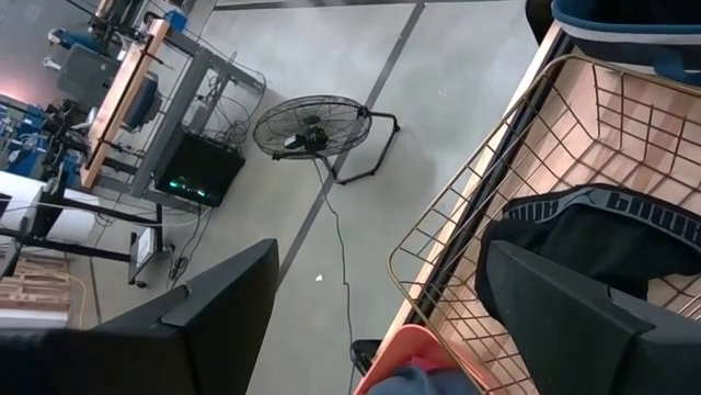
What distance separates the floor fan at pixel [312, 126] from the camera?
(A) 2.86 m
(B) 0.54 m
(C) 0.95 m
(D) 1.64 m
D
How far away from the viewer does the surface at [239, 171] sit?
(A) 5.01 m
(B) 2.85 m
B
How far would I have to move to get from the coral tub at pixel [422, 362] to the floor fan at pixel [312, 126] in a straight line?
(A) 2.13 m
(B) 1.37 m
B
Who is nearer to the camera, the surface at [233, 272] or the coral tub at pixel [422, 362]?
(A) the coral tub at pixel [422, 362]
(B) the surface at [233, 272]
B
What's the depth of the surface at [52, 244] in this frame?
(A) 1.28 m
(B) 2.78 m
B
Estimate depth: the surface at [295, 374].
(A) 3.21 m
(B) 1.00 m
(C) 1.79 m
C
Can you tell how far the surface at [592, 221] is from the camera?
(A) 0.16 m
(B) 0.33 m
(C) 0.08 m
(D) 0.04 m
B
What is the true 3D distance from the surface at [336, 76] to the surface at [592, 221]?
(A) 3.18 m
(B) 2.23 m
B
